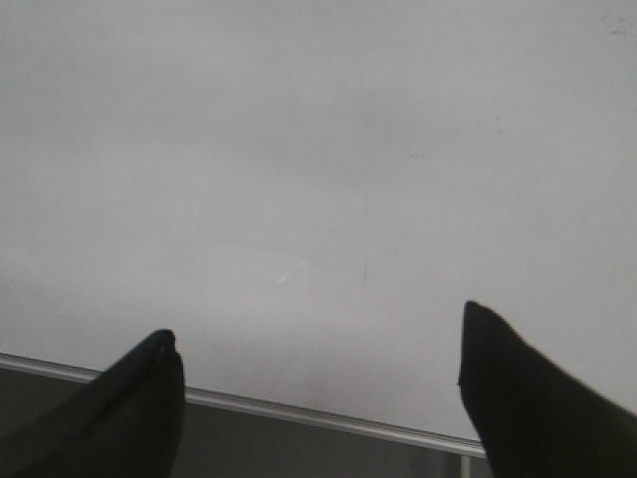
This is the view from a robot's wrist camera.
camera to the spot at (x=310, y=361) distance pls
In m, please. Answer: about 0.412 m
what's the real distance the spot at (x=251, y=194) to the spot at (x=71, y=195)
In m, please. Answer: about 0.138 m
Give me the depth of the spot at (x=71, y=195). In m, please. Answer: about 0.368 m
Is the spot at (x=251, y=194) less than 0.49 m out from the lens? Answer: yes
